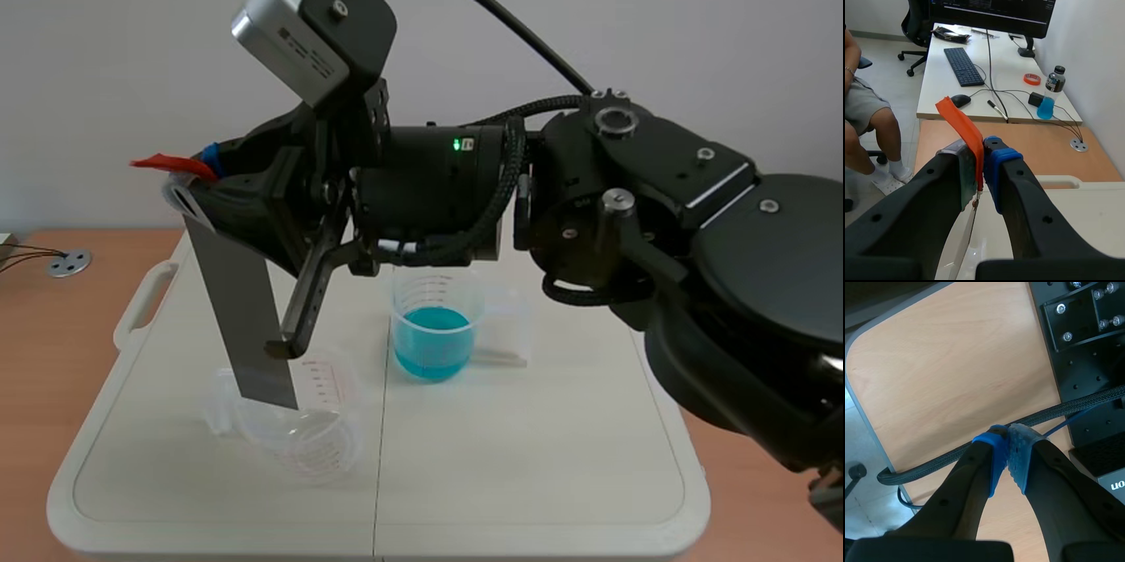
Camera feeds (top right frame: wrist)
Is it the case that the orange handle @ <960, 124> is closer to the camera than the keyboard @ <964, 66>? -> yep
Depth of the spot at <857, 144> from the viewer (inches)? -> I'd say 42.0 inches.
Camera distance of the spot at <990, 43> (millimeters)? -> I'd say 1499 millimeters.
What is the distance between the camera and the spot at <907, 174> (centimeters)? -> It's about 149.4 centimeters away.
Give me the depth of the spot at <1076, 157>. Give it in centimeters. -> About 83.2 centimeters.
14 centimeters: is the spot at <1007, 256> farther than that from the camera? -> yep
